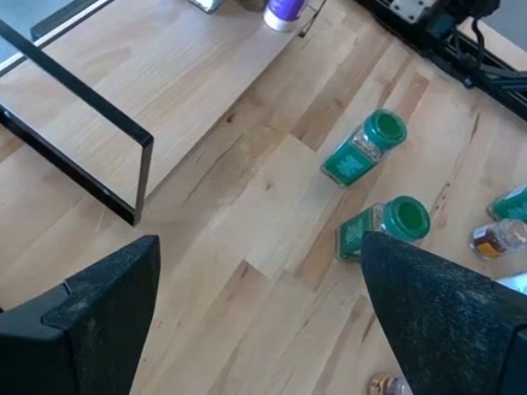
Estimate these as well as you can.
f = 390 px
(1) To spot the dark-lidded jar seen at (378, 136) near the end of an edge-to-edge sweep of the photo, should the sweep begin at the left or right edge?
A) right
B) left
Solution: B
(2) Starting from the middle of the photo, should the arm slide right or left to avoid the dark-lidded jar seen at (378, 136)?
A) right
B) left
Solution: B
